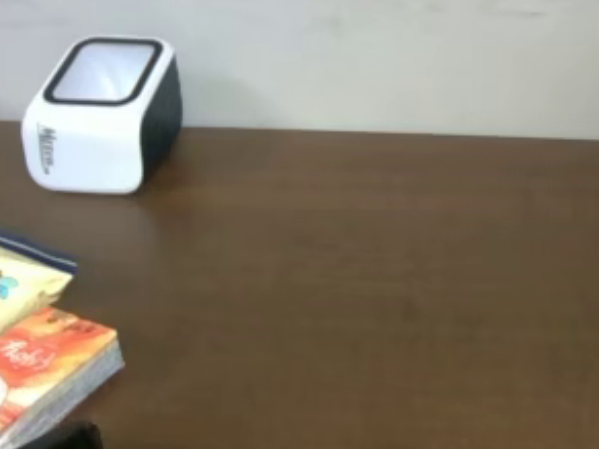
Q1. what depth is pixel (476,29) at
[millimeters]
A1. In this image, the depth of pixel (476,29) is roughly 563 mm.

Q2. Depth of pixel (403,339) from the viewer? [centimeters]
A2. The camera sees pixel (403,339) at a depth of 36.8 cm.

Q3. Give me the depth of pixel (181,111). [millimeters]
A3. Pixel (181,111) appears at a camera distance of 618 mm.

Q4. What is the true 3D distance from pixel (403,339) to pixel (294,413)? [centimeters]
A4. The vector from pixel (403,339) to pixel (294,413) has a length of 7.6 cm.

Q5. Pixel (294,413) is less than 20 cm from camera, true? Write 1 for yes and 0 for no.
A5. 0

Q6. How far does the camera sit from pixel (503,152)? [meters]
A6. The distance from the camera to pixel (503,152) is 0.576 m.

